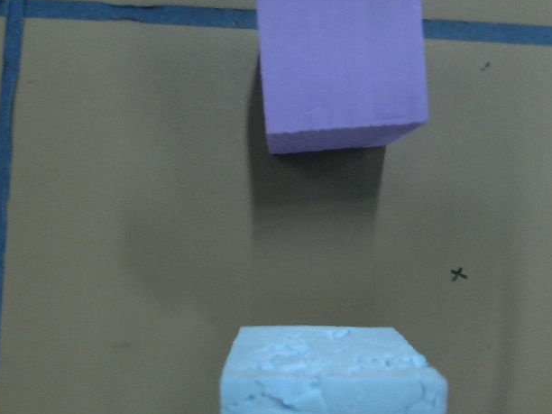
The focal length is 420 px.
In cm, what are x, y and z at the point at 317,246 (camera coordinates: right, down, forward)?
(2.1, 2.0, 21.2)

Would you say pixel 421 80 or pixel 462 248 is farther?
pixel 462 248

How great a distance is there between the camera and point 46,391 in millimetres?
212

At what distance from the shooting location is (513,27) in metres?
0.211

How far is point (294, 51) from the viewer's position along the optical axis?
0.496 ft

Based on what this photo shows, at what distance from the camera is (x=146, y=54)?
0.694ft

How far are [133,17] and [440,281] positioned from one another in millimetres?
206

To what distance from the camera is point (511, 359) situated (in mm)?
212

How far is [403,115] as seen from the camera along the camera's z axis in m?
0.151

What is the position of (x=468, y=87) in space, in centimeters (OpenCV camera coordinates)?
(9.8, -6.0, 21.1)

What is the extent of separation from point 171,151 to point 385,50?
114 mm

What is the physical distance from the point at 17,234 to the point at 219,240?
10.3cm

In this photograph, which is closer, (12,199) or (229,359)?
(229,359)

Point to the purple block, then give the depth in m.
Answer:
(342, 65), 0.151 m

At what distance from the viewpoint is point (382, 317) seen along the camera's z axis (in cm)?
21.2

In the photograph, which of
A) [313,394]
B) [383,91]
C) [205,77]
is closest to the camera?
[313,394]

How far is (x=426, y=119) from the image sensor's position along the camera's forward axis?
15.1 cm

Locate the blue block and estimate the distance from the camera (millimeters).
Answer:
(333,377), 111 millimeters

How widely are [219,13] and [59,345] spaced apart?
0.613ft
